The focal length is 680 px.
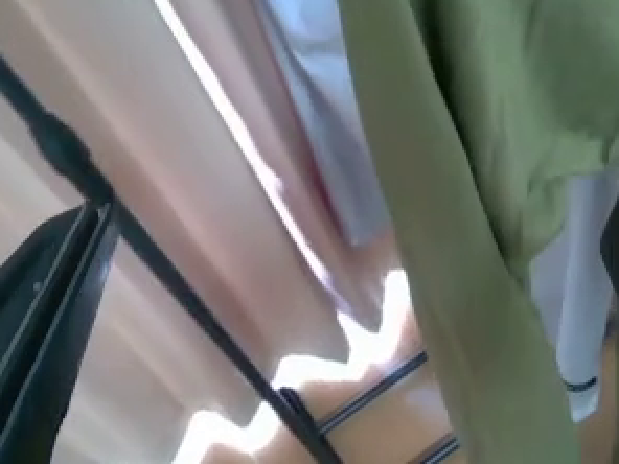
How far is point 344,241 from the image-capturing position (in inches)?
42.14

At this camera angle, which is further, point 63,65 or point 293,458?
point 293,458

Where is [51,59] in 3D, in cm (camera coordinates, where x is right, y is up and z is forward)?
(-27.8, 18.6, 74.0)

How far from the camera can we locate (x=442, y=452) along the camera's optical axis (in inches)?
45.19

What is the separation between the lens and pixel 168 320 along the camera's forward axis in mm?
1028

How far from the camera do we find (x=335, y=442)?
1222mm

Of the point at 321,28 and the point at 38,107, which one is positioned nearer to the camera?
the point at 38,107

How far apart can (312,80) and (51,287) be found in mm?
695

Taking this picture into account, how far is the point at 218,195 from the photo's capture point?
3.069 feet

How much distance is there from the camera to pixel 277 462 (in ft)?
4.064

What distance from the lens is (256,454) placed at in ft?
4.132

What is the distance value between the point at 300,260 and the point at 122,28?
1.545ft

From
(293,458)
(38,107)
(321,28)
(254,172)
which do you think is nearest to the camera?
(38,107)

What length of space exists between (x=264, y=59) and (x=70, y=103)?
225 millimetres

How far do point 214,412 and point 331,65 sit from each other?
2.523 ft

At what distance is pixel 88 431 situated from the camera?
110.5 cm

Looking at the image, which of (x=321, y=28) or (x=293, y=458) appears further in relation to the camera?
(x=293, y=458)

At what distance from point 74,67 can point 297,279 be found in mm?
498

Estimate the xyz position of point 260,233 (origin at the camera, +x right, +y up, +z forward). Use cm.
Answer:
(-7.3, -0.1, 101.0)

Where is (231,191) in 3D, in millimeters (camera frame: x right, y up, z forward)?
(-107, 56, 936)

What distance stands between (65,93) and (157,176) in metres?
0.173

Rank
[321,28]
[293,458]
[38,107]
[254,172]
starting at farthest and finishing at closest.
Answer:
[293,458] → [254,172] → [321,28] → [38,107]

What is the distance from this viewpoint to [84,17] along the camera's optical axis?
2.337 feet
